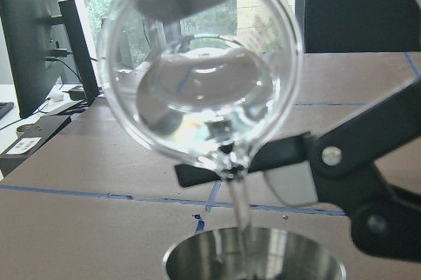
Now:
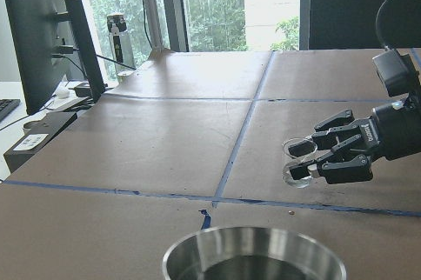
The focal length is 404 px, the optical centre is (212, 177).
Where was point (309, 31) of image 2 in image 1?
[304, 35]
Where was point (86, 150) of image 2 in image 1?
[79, 154]
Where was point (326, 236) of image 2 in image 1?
[320, 241]
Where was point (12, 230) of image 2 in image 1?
[4, 235]
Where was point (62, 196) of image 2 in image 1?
[54, 201]
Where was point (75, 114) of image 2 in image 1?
[69, 117]
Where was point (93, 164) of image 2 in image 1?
[86, 168]
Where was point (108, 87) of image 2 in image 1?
[102, 90]
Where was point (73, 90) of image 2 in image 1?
[67, 93]
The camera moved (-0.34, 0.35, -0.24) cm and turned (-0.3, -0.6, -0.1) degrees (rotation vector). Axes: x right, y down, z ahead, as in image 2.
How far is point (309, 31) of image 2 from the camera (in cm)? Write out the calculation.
Same point in image 1: (304, 35)
Lens distortion: small
With the camera's turn undone = (304, 35) rotated by (0.3, 0.6, 0.1) degrees = (309, 32)
Shift in y = 32 − 31 = 1 px, too small to triangulate
Estimated depth ≈ 160.5 cm
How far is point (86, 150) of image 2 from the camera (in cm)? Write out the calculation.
Same point in image 1: (79, 154)
Lens distortion: small
With the camera's turn undone = (79, 154) rotated by (0.3, 0.6, 0.1) degrees = (84, 152)
Shift in x = 84 − 86 = -2 px, too small to triangulate
Estimated depth ≈ 81.0 cm
